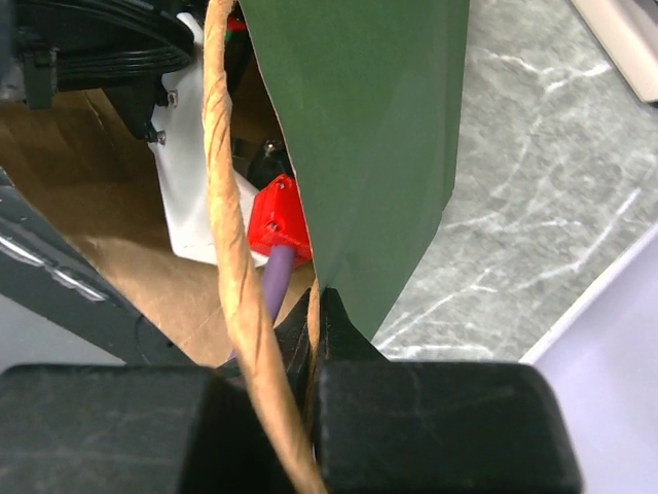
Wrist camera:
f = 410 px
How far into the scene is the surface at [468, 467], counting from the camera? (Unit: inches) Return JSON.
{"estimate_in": 1}
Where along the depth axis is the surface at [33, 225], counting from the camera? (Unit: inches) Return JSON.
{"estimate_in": 15}
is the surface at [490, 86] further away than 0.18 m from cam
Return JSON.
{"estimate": true}
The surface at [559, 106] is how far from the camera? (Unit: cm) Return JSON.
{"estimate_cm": 37}
